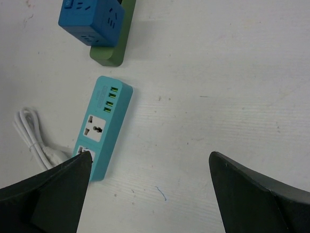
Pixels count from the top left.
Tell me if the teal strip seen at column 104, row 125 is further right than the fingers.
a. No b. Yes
a
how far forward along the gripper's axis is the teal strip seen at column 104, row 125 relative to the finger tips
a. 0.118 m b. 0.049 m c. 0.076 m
a
